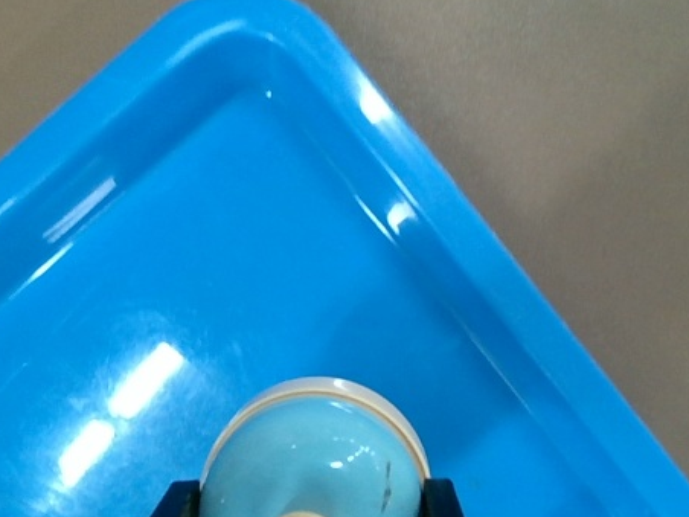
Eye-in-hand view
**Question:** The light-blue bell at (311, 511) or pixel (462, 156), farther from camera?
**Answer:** pixel (462, 156)

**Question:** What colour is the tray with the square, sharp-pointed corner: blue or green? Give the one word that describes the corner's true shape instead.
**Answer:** Rounded

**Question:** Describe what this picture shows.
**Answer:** A rounded light-blue object with a cream rim sits between two black gripper tips over a shiny blue tray on a brownish-grey surface.

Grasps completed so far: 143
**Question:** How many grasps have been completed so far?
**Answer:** So far, 143 grasps have been completed.

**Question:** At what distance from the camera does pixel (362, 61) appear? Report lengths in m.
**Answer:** approx. 0.212 m

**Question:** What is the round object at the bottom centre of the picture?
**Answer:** A light-blue, dome-like object with a pale rim

